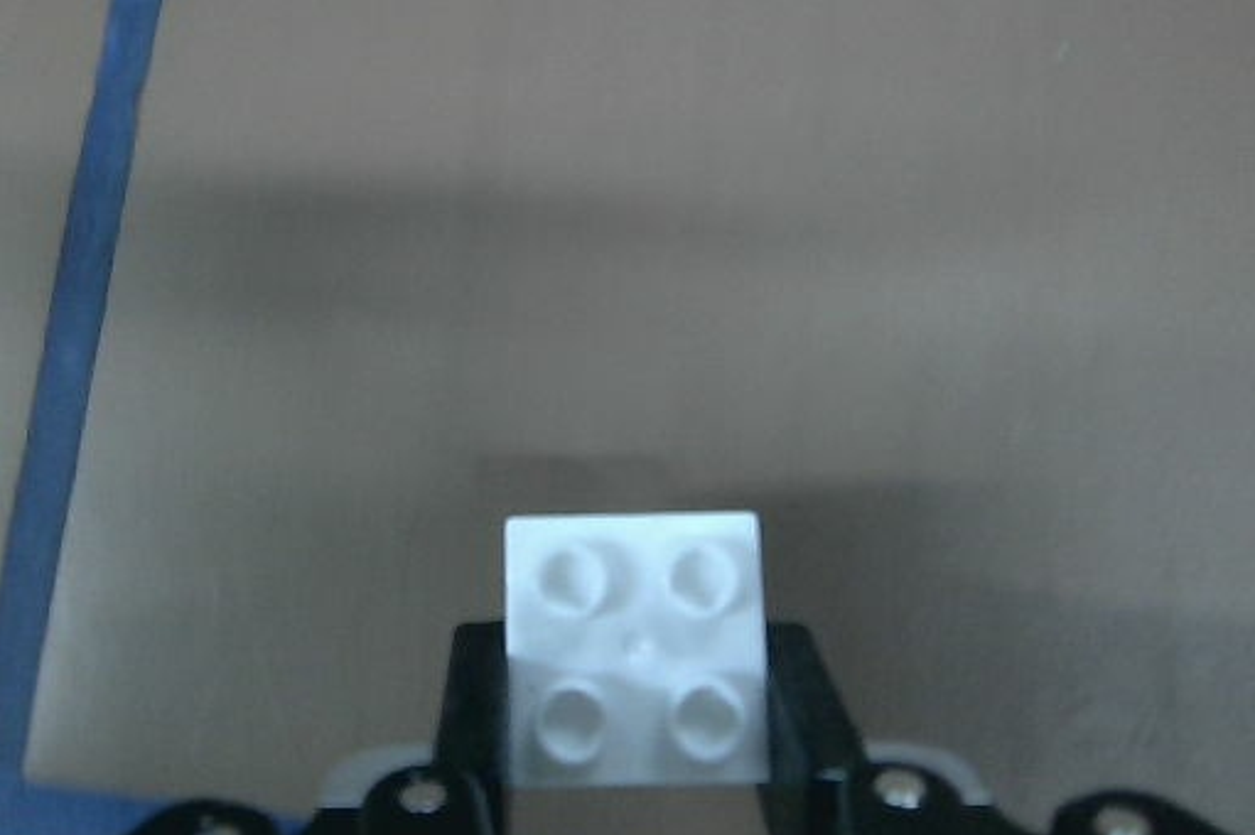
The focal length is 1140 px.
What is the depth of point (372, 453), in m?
0.189
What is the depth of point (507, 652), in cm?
14.8
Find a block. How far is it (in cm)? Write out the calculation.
Location: (632, 610)
Opposite edges: (633, 516), (639, 784)
Span in pixels = sqrt((639 - 633)**2 + (784 - 516)**2) = 268 px
Physical span ~ 3.3 cm
Distance from the camera = focal length * physical span / span in pixels = 1140 * 3.3 / 268 = 14.0 cm
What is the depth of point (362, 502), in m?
0.187
